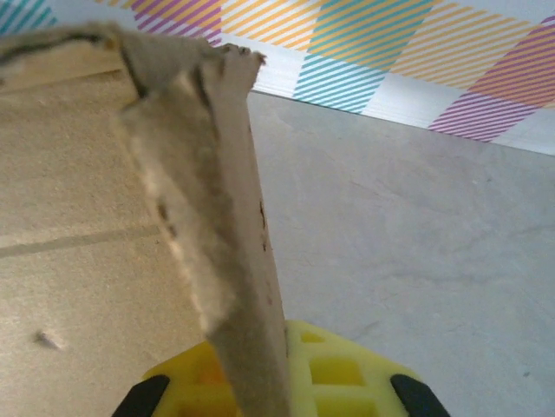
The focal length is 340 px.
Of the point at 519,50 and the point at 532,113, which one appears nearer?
the point at 519,50

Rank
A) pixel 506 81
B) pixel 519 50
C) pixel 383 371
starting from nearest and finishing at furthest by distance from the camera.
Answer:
pixel 383 371 < pixel 519 50 < pixel 506 81

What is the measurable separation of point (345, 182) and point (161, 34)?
254 mm

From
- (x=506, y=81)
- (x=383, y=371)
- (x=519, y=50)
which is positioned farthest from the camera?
(x=506, y=81)

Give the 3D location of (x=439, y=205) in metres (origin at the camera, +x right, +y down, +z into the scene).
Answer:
(0.199, -0.005, 0.407)

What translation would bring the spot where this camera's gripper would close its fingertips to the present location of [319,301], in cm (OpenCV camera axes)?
(4.7, 6.1, 26.5)

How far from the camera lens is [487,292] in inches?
15.19

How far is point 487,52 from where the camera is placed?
31.0 cm

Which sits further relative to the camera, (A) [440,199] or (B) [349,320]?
(A) [440,199]

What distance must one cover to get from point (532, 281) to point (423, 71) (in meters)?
0.277

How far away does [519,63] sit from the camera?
0.317 meters

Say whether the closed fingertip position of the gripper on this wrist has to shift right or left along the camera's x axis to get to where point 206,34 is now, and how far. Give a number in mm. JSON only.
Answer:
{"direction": "left", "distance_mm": 69}

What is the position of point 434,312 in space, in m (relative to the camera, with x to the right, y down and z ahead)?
(0.177, 0.112, 0.371)

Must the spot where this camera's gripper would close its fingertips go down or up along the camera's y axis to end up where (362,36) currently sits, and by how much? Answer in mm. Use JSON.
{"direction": "up", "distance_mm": 196}

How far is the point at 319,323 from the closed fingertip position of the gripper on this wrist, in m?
0.275

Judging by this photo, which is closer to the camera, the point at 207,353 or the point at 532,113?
the point at 207,353

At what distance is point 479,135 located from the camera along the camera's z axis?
1.407 ft

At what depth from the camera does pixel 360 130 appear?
0.418 meters

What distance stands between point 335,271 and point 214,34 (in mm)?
274

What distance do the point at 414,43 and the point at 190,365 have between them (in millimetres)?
341

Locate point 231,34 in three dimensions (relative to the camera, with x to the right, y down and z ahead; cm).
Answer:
(-4.2, -17.4, 33.7)

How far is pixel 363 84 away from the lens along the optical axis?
376 mm

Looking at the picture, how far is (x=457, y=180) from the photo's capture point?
41.9 cm

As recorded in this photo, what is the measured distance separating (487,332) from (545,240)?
5.67 inches

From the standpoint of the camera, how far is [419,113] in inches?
16.03

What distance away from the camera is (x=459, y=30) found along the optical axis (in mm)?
294

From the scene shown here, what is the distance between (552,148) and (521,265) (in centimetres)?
16.2
